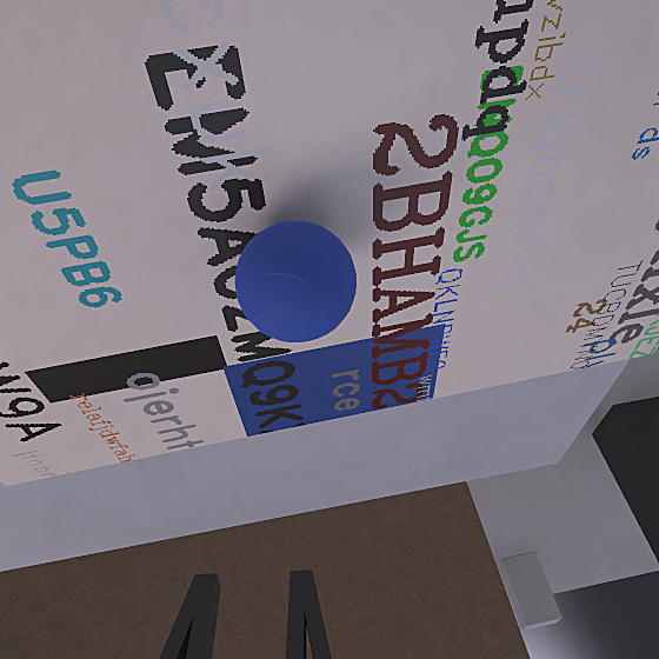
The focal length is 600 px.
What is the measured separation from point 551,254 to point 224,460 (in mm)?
200

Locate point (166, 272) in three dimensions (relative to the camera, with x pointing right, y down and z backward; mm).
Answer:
(-57, -20, -209)

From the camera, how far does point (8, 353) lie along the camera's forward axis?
0.23 metres

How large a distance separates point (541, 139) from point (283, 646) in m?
0.55

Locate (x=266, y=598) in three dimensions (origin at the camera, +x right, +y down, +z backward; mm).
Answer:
(-65, 276, -615)

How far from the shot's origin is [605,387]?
0.35 metres

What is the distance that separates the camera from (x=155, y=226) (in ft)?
0.63

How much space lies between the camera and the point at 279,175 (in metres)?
0.19

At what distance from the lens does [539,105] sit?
0.18m

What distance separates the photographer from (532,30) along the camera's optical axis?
165 mm

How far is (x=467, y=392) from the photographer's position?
0.32 m

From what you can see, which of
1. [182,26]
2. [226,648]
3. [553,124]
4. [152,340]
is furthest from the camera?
[226,648]

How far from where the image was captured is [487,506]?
8.306 ft

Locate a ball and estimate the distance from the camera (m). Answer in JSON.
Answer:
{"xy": [295, 281], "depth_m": 0.177}

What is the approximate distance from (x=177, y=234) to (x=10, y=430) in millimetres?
137

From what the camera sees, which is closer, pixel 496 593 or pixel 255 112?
pixel 255 112

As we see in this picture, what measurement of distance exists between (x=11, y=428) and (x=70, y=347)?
6.5cm

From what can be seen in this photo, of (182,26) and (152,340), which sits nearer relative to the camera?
(182,26)
